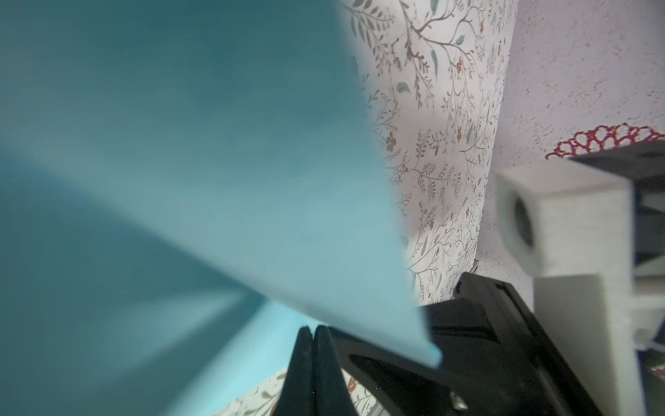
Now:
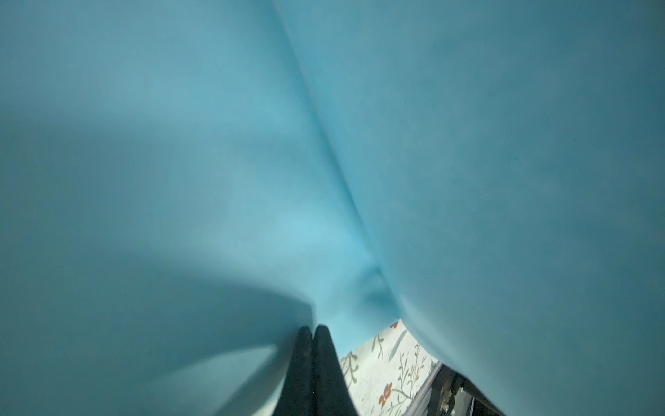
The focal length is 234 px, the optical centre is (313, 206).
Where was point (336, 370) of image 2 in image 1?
on the gripper
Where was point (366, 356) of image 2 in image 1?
hidden
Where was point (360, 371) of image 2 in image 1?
hidden
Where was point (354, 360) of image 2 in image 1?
hidden
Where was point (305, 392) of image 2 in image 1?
on the gripper
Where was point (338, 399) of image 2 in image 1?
on the gripper
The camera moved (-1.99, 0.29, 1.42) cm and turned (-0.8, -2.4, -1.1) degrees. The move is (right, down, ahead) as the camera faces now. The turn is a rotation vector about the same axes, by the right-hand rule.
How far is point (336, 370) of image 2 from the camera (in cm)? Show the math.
In image 1: it moves with the camera, so can't triangulate
Depth by eye ≈ 7.0 cm
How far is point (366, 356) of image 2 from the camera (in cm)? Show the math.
In image 1: hidden, so can't triangulate
Depth by eye ≈ 14.2 cm
